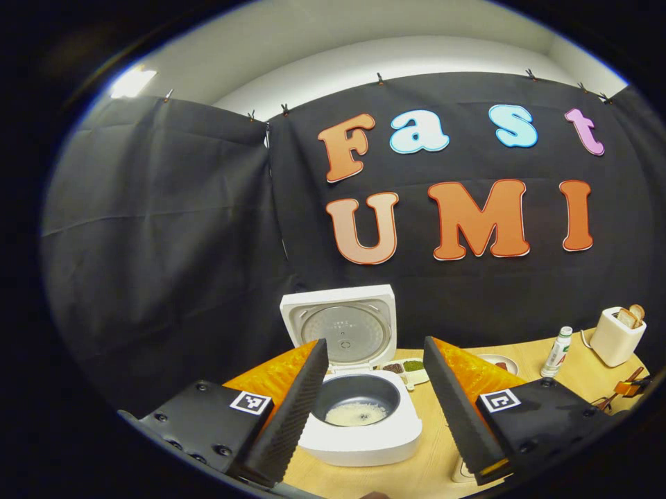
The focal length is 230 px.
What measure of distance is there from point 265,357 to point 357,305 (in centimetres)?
72.9

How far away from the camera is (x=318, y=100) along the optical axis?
0.984 meters

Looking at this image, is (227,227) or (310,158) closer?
(227,227)

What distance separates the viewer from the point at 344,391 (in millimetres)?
455

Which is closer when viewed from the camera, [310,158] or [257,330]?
[257,330]

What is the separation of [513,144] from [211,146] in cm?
128.9

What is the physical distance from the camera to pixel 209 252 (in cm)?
79.1

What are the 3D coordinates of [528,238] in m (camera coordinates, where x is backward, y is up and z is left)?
(-0.564, 0.048, -0.688)

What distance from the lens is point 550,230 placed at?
1.658 feet

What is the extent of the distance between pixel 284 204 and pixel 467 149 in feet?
3.029

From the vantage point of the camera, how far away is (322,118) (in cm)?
97.9

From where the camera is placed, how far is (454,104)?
24.78 inches

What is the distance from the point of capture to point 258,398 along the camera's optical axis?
0.070 m

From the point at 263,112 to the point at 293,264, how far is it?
1149mm

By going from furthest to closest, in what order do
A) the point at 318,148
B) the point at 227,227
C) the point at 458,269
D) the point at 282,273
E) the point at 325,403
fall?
the point at 282,273 > the point at 318,148 > the point at 227,227 > the point at 458,269 > the point at 325,403

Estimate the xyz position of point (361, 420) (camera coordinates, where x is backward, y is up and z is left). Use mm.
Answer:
(-385, -472, -41)

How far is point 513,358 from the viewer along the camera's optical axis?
0.478 metres
